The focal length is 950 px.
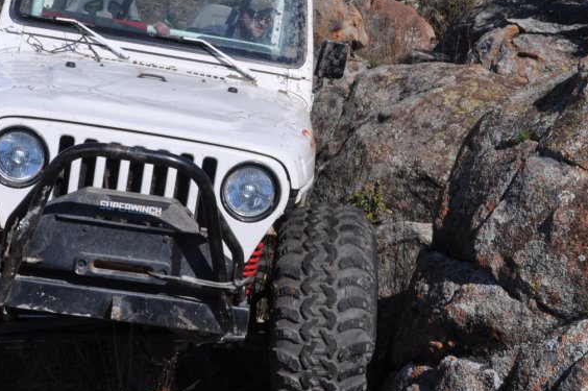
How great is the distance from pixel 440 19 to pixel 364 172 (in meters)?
6.90

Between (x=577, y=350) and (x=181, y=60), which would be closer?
(x=577, y=350)

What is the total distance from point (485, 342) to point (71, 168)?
1.77 m

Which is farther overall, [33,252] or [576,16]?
[576,16]

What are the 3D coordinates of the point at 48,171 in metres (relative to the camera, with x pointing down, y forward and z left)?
(-0.08, 3.26, 0.84)

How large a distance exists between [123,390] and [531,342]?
6.50 feet

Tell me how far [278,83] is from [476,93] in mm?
1912

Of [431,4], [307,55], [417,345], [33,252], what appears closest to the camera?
[33,252]

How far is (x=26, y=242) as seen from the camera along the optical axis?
332cm

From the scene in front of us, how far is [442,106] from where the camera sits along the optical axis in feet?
20.1

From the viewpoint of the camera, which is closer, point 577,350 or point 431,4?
point 577,350

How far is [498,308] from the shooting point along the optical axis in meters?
3.81

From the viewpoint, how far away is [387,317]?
188 inches

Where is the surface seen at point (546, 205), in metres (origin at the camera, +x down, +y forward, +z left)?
(0.04, 3.93, -1.05)

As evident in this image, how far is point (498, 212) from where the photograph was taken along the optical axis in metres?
4.04

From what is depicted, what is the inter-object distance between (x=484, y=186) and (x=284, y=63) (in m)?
1.30

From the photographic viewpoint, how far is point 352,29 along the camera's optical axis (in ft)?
35.8

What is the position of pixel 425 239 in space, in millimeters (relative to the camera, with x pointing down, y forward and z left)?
(237, 5140, -717)

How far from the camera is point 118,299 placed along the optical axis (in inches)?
136

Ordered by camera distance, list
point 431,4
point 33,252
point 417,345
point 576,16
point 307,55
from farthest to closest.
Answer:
1. point 431,4
2. point 576,16
3. point 307,55
4. point 417,345
5. point 33,252

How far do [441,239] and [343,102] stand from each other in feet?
10.0

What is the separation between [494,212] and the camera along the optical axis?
4.06 metres

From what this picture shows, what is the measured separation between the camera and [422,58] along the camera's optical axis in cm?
975
